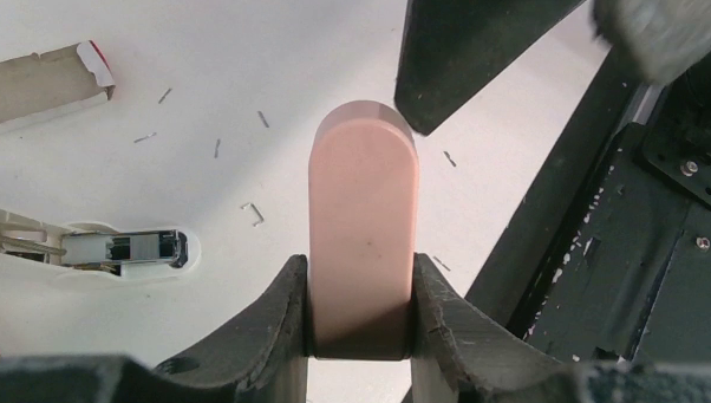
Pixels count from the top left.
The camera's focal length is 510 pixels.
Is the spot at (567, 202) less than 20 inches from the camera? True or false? True.
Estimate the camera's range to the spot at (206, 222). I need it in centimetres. 27.7 centimetres.
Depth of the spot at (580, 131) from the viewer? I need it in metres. 0.361 metres.
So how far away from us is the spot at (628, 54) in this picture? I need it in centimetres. 6.0 centimetres.
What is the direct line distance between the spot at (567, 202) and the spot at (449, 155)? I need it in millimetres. 87 millimetres.
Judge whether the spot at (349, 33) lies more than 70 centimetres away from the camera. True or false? False.
